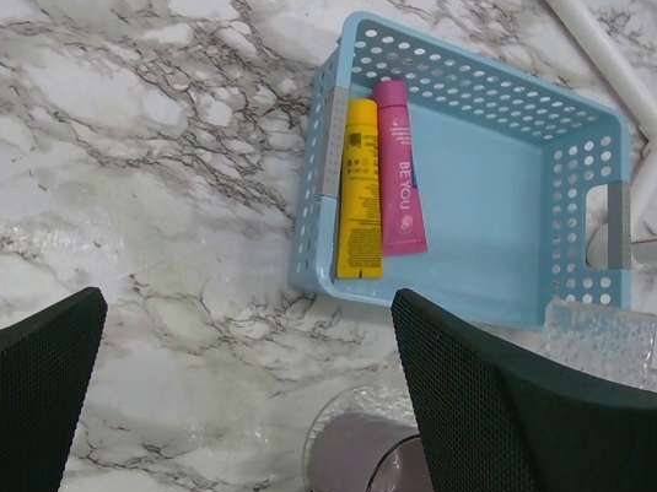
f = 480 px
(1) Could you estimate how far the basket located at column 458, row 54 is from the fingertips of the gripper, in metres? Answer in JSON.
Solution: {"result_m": 0.321}
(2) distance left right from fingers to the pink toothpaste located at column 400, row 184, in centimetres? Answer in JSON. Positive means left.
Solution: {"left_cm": -12.0}
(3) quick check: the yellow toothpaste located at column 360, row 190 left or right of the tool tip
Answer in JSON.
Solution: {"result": "right"}
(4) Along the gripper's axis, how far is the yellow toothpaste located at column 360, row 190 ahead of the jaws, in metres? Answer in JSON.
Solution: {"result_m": 0.203}
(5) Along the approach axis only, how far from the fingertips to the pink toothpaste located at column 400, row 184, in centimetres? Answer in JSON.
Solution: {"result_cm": 21.9}
